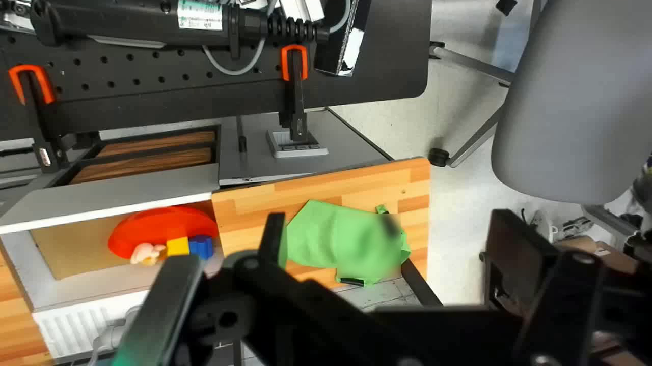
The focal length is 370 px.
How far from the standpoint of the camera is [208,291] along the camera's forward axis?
110 millimetres

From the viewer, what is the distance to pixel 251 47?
0.410 metres

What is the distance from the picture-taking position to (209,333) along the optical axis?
0.111 m

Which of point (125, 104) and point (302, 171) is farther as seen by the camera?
point (302, 171)

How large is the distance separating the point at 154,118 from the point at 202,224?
295mm

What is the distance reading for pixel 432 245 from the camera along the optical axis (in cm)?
147.9

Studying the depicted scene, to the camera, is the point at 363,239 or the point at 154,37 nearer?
the point at 154,37

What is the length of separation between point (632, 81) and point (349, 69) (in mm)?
655

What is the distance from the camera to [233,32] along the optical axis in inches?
14.97

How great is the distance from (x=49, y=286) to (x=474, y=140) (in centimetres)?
117.9

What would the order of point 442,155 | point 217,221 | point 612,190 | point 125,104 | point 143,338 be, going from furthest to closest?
point 442,155 → point 612,190 → point 217,221 → point 125,104 → point 143,338

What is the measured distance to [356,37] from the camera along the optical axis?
42.4 cm

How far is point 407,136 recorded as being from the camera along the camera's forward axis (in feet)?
4.223

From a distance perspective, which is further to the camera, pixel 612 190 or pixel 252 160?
pixel 612 190

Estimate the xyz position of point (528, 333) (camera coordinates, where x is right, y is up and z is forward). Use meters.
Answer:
(0.041, -0.031, 0.076)

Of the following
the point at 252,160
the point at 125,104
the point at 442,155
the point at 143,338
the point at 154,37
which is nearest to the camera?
the point at 143,338

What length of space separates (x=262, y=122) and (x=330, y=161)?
36.9cm

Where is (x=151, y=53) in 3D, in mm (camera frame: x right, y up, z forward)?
(-184, 138, 391)

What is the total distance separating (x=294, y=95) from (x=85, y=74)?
8.52 inches

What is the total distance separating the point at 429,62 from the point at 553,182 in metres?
0.575

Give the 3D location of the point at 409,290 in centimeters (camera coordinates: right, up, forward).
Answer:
(15.7, -20.3, 71.2)

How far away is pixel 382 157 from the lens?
2.356 feet

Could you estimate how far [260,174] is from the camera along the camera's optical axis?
0.667 meters
